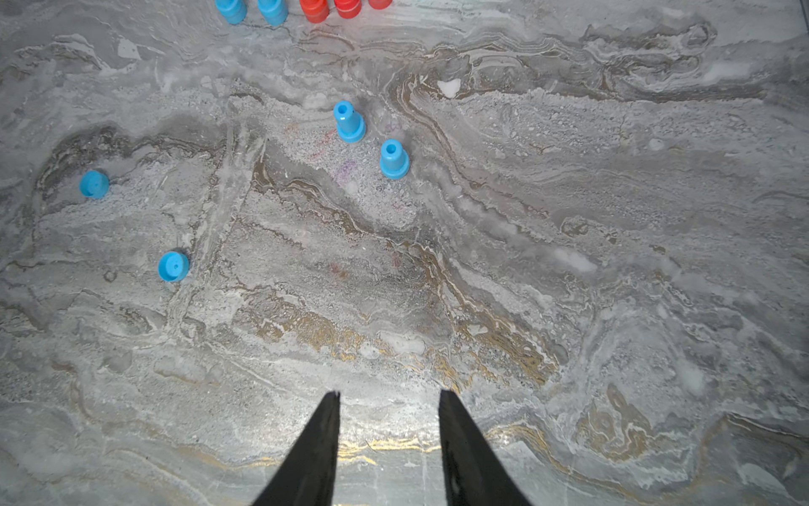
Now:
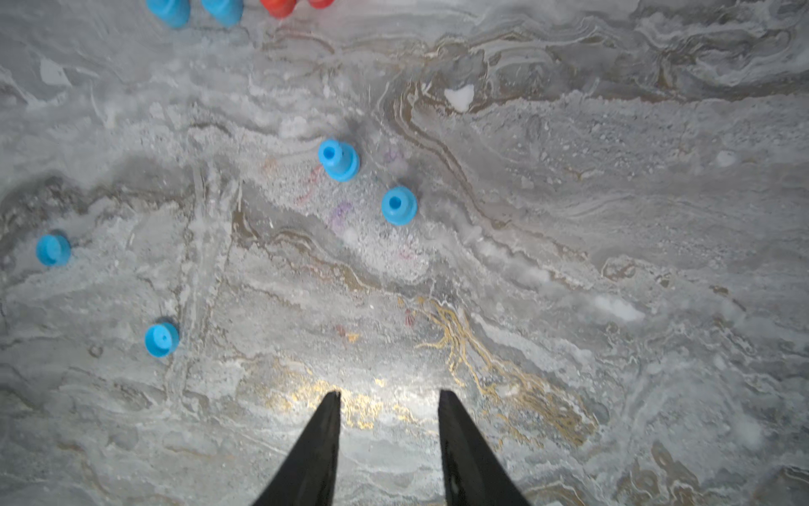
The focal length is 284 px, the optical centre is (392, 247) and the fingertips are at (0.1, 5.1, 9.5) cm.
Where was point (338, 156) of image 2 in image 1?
[349, 112]
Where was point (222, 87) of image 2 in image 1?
[262, 68]
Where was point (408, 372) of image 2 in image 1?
[391, 308]
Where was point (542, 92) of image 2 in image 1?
[513, 87]
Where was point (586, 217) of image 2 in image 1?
[547, 183]
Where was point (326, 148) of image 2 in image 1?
[339, 106]
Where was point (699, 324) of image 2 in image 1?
[643, 277]
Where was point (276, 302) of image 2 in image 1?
[280, 240]
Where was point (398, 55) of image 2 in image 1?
[403, 54]
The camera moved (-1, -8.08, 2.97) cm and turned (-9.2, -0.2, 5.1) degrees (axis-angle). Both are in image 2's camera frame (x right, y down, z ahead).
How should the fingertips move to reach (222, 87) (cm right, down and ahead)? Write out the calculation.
Same point in image 1: (262, 68)
Lens distortion: small, but non-square pixels can throw off triangulation
Depth by eye ≈ 23.2 cm
Right of the camera ≈ -13.9 cm
Down from the camera ≈ -12.1 cm
From the fingertips = (right, down, depth) - fingertips = (-13.9, -12.1, 23.2) - (0.1, 5.1, 9.5) = (-14.0, -17.2, 13.7) cm
Would the fingertips close on that exact spot? no
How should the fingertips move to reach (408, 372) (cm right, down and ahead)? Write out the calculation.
Same point in image 1: (391, 308)
Lens distortion: small
Corrected for the turn = (391, 308) rotated by (9.2, 0.2, -5.1) degrees = (395, 261)
Shift in y = 261 - 372 = -111 px
Pixels from centre = 261 - 247 = 14 px
Depth = (focal length · move down - pixels from centre · move ahead) / shift = (284 · (-8.08) - 14 · 2.97) / (-111) = (-2294.72 - 41.58) / (-111) = -2336.3 / (-111) = 21.0 cm
Right of the camera ≈ 1.2 cm
Down from the camera ≈ 8.6 cm
From the fingertips = (right, down, depth) - fingertips = (1.2, 8.6, 21.0) - (0.1, 5.1, 9.5) = (1.1, 3.5, 11.5) cm
Would the fingertips close on that exact spot? no
